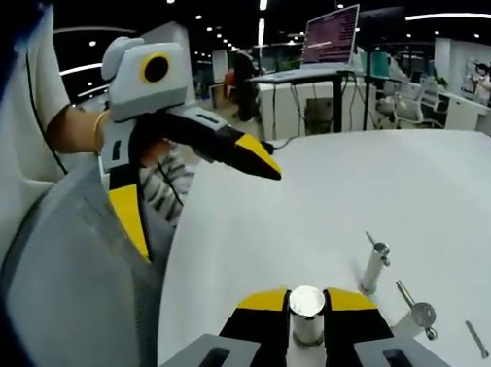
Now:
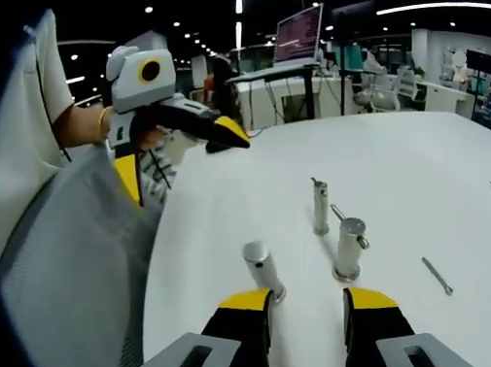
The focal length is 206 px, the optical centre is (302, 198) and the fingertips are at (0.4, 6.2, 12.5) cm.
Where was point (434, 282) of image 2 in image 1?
[473, 345]
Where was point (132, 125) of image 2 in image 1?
[132, 139]
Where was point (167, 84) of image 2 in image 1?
[177, 88]
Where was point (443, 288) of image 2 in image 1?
[481, 352]
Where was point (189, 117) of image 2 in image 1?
[202, 132]
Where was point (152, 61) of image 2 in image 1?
[158, 57]
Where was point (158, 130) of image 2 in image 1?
[165, 143]
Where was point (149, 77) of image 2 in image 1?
[154, 77]
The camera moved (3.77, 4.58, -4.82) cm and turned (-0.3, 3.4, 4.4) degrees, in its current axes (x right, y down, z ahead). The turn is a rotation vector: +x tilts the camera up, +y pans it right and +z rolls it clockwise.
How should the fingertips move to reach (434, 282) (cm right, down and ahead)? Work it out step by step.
In image 1: (473, 345)
Lens distortion: too large to triangulate
Depth ≈ 16.3 cm
Right of the camera ≈ 13.2 cm
Down from the camera ≈ 8.4 cm
Offset = (right, down, depth) - fingertips = (13.2, 8.4, 16.3) - (0.4, 6.2, 12.5) = (12.8, 2.2, 3.8) cm
Is that point where the fingertips would close? no
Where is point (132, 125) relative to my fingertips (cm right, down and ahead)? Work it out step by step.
In image 1: (132, 139)
Lens distortion: too large to triangulate
Depth ≈ 16.3 cm
Right of the camera ≈ -19.2 cm
Down from the camera ≈ -8.3 cm
Offset = (right, down, depth) - fingertips = (-19.2, -8.3, 16.3) - (0.4, 6.2, 12.5) = (-19.6, -14.5, 3.8) cm
Is that point where the fingertips would close? no
